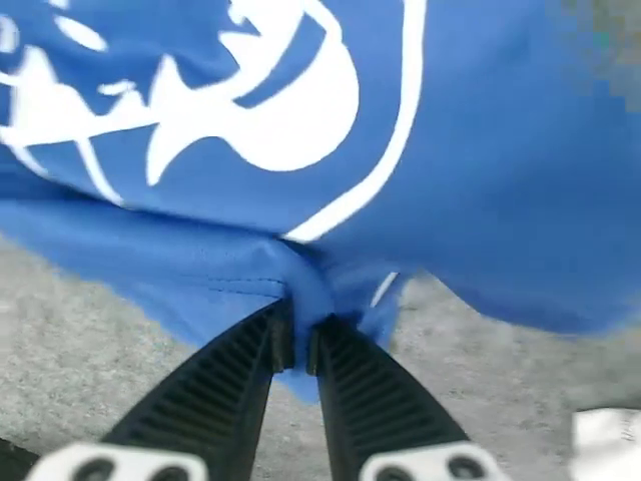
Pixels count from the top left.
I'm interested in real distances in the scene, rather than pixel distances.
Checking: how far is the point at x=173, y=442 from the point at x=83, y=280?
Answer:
Approximately 13.0cm.
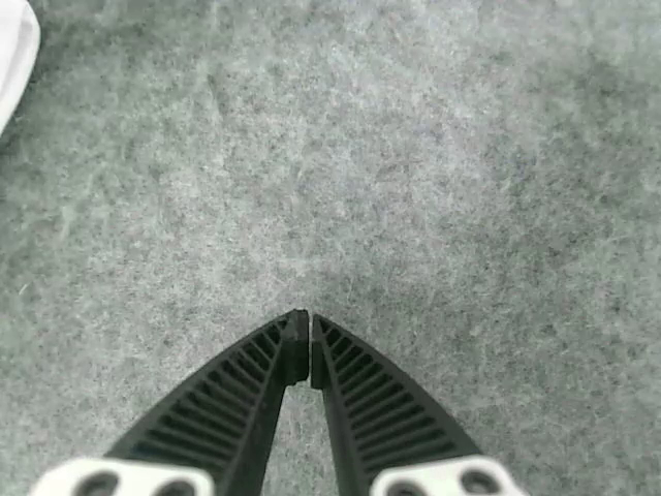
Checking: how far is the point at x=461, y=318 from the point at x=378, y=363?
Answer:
Approximately 4.2cm.
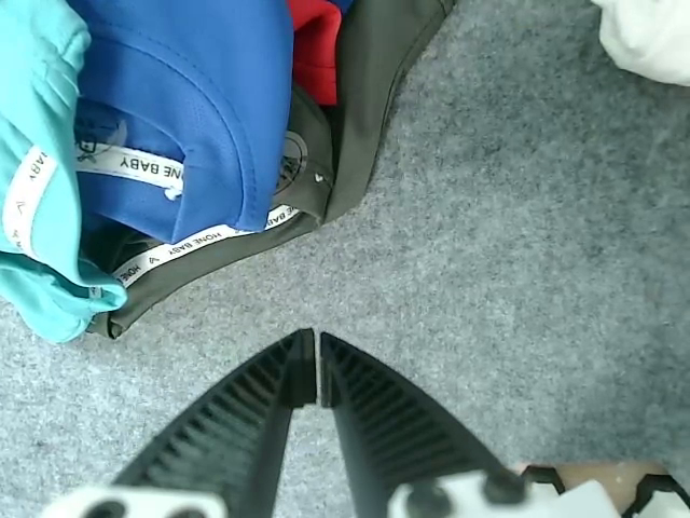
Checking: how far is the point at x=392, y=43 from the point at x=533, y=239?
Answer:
Approximately 10.6cm.
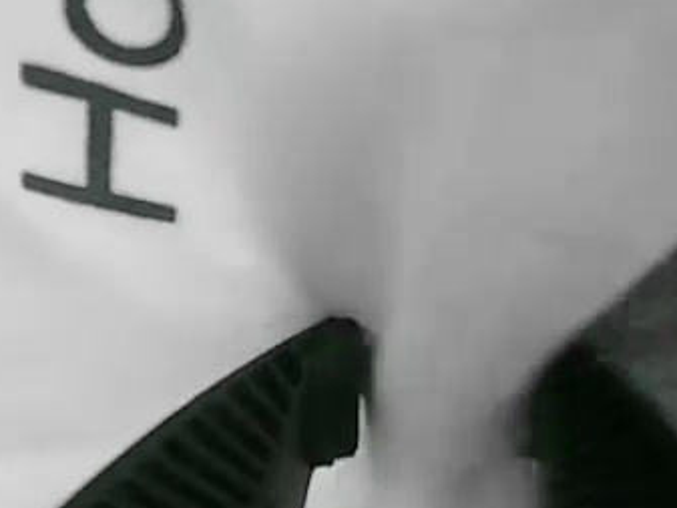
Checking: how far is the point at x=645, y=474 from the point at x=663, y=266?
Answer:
Approximately 2.9cm.
